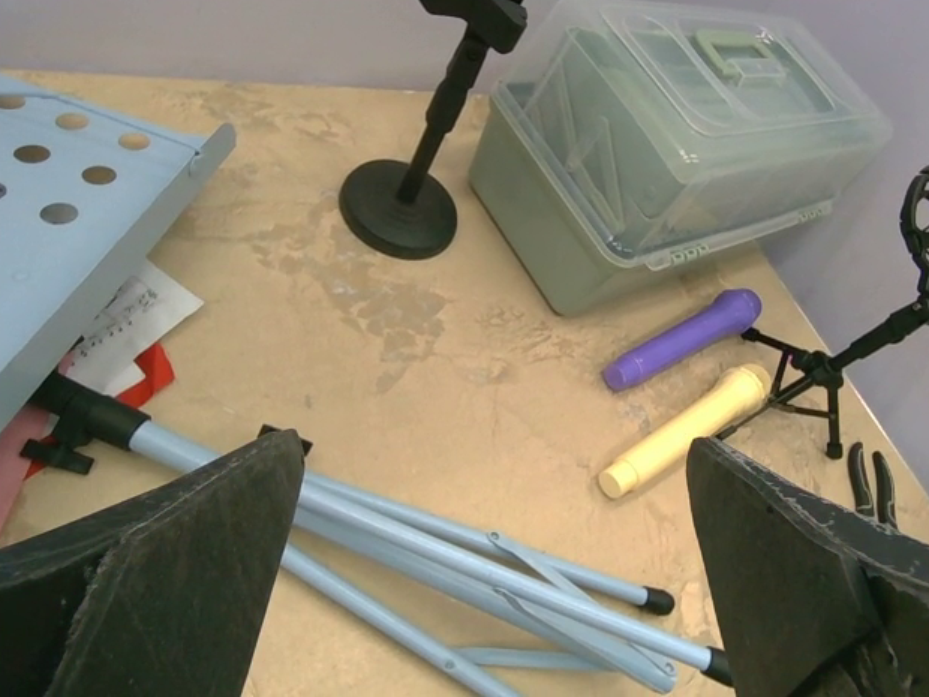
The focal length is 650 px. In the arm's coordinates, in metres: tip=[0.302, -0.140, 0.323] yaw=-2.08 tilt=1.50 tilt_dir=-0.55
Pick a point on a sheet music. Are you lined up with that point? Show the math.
Sheet music: pixel (153, 303)
Where the gripper would land, going straight down: (286, 677)
Error right in the picture ≈ -0.138 m
Error up in the picture ≈ 0.216 m
Picture right, in the arm's axes = (cos(yaw), sin(yaw)) = (cos(-2.08), sin(-2.08)) = (-0.487, -0.873)
Picture up, in the arm's axes = (-sin(yaw), cos(yaw)) = (0.873, -0.487)
Move = error right * picture right + error up * picture up = -0.138 * (-0.487, -0.873) + 0.216 * (0.873, -0.487) = (0.256, 0.015) m
New position = tip + move = (0.302, -0.140) + (0.256, 0.015) = (0.558, -0.125) m
Distance to move = sqrt(0.256^2 + 0.015^2) = 0.256 m
Lined up (within 0.02 m)? 0.256 >= 0.02, so no
